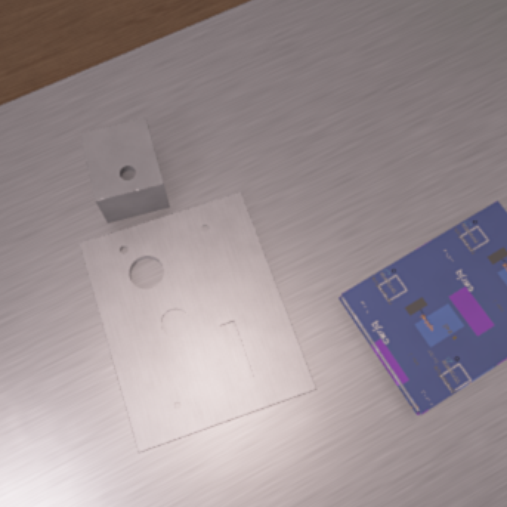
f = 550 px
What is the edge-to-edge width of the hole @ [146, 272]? ~3 cm.
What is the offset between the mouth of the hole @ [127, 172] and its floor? ~1 cm.
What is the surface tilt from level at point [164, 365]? ~0°.
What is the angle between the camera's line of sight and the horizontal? ~71°.
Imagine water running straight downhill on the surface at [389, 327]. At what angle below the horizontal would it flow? ~0°.
